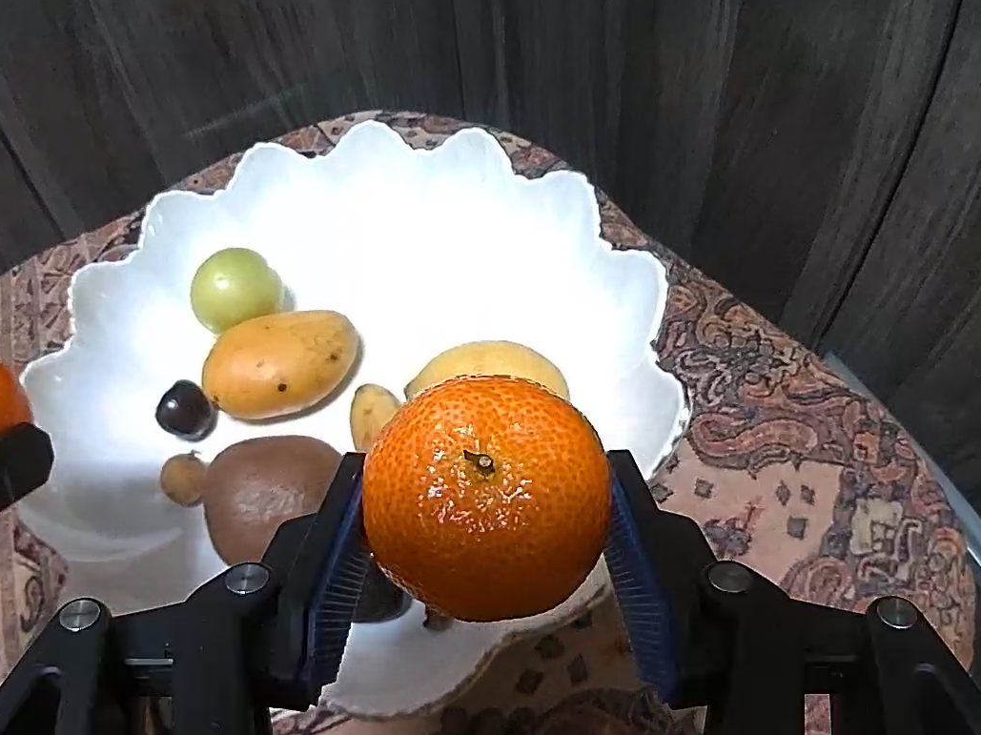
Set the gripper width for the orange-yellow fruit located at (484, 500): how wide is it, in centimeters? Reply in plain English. The orange-yellow fruit located at (484, 500) is approximately 4.2 cm in width.
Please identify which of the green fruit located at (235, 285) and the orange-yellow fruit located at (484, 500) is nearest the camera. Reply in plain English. Between the green fruit located at (235, 285) and the orange-yellow fruit located at (484, 500), the one more in the foreground is the orange-yellow fruit.
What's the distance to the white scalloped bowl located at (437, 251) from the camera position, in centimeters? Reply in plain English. Seen from the camera, the white scalloped bowl located at (437, 251) lies at a depth of 29.6 cm.
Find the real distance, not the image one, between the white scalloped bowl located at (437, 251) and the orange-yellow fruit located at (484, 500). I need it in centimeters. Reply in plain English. As the crow flies, the white scalloped bowl located at (437, 251) to the orange-yellow fruit located at (484, 500) is 21.9 cm.
